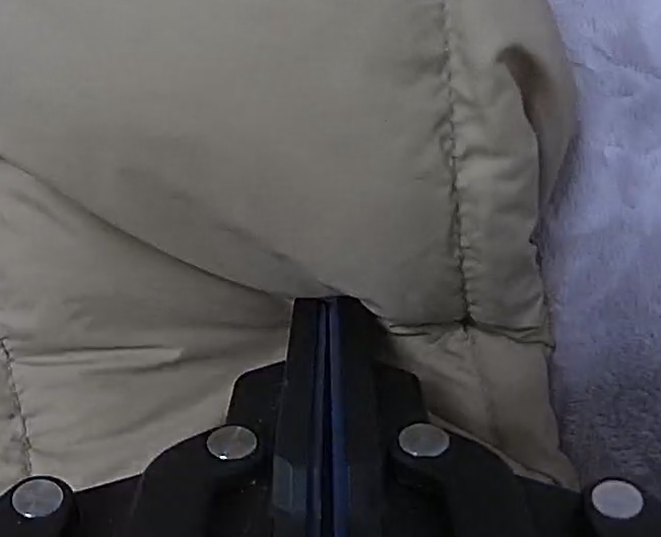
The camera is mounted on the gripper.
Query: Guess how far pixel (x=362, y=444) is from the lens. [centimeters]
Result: 8.3 cm.
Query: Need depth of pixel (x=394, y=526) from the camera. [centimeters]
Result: 7.3 cm.
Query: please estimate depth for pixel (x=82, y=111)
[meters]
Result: 0.093 m.
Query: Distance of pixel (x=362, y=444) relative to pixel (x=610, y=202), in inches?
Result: 2.5 in.
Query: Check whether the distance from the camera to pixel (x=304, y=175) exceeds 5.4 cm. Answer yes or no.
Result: Yes.
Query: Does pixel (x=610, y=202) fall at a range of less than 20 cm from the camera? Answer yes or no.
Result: Yes.
